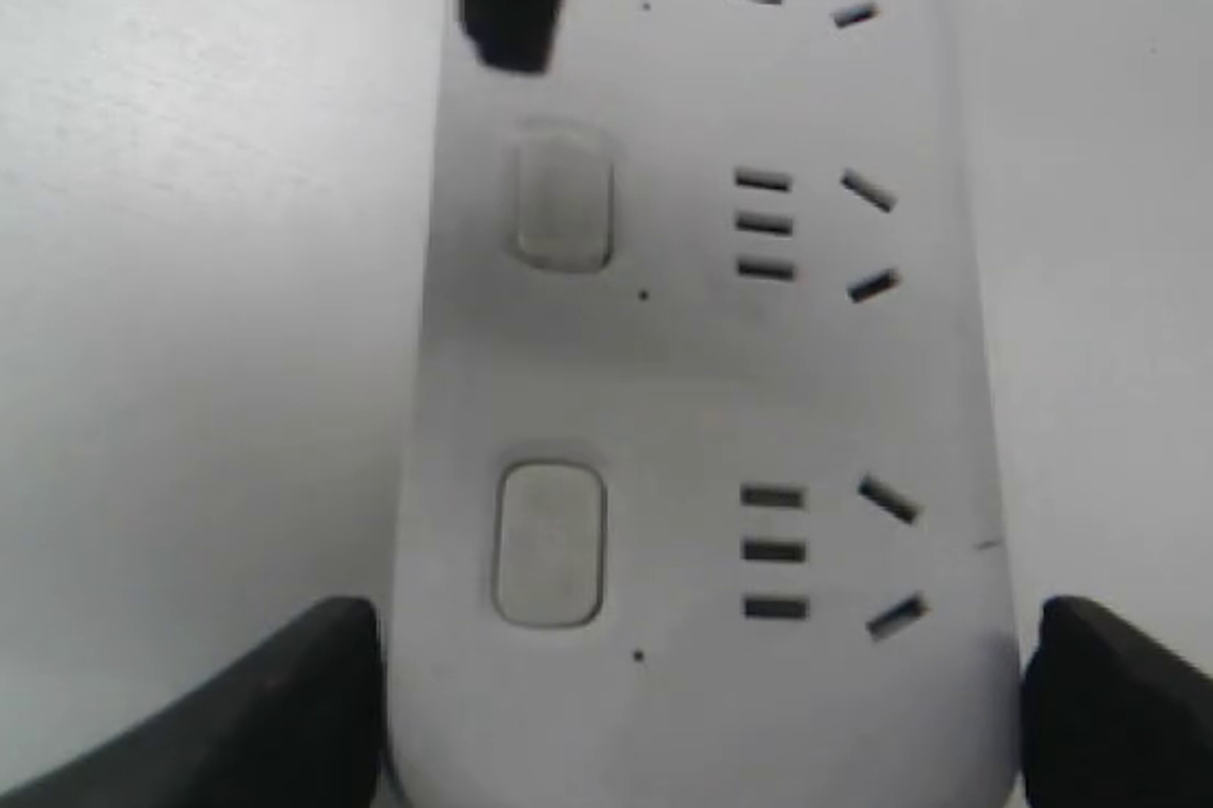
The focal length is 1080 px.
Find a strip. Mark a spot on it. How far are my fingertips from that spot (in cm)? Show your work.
Where the fingertips would meet: at (715, 719), depth ≈ 12.0 cm
Strip: at (705, 392), depth ≈ 12.6 cm
Ahead = object depth - fingertip depth = 12.6 - 12.0 = 0.6 cm
Right of the fingertips ≈ -0.1 cm
Down from the fingertips ≈ -3.6 cm
Total distance = √(ahead² + right² + down²) = √(0.6² + (-0.1)² + (-3.6)²) = 3.7 cm
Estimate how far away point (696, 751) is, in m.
0.111
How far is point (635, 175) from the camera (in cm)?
13.4
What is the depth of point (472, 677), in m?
0.109
